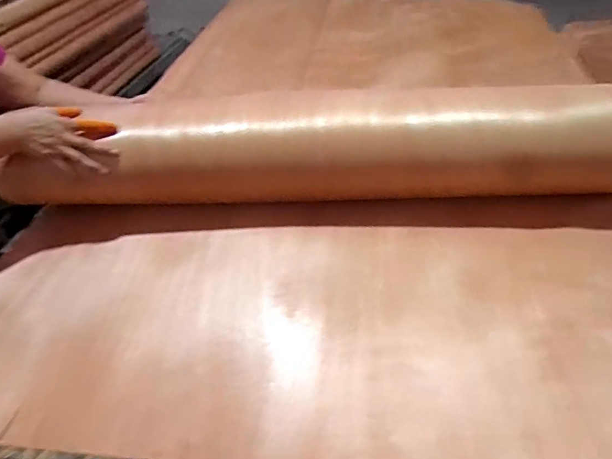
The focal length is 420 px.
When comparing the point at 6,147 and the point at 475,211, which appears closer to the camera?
the point at 6,147

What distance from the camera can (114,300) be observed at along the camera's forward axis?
73.4cm

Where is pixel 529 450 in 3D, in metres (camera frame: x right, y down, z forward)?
(0.294, 0.291, 0.528)

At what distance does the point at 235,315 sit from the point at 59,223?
46.0cm

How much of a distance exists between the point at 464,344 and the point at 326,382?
22.8 centimetres

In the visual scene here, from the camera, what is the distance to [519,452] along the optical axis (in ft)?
1.73

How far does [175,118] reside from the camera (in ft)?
2.72

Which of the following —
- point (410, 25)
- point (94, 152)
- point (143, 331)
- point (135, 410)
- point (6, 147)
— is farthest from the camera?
point (410, 25)

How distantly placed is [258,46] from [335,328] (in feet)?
3.65

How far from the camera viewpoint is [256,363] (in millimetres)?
646

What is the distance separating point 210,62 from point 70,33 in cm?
119.2

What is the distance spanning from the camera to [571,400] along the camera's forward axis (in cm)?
57.1

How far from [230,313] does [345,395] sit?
232 millimetres

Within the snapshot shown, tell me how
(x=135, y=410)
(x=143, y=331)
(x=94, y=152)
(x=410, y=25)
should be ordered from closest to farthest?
(x=135, y=410) → (x=143, y=331) → (x=94, y=152) → (x=410, y=25)

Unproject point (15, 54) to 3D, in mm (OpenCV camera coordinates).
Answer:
(-1201, -726, 1845)

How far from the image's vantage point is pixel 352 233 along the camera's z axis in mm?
843

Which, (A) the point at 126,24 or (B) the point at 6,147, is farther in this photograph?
(A) the point at 126,24

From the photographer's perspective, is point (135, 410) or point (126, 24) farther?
point (126, 24)

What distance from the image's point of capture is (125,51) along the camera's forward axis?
2375 millimetres

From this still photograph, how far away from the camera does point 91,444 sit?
60.3cm

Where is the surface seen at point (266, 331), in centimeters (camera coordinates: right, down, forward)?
(-6.2, 16.4, 67.9)

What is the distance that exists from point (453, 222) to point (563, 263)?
310mm

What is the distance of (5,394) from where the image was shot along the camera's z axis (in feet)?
2.13
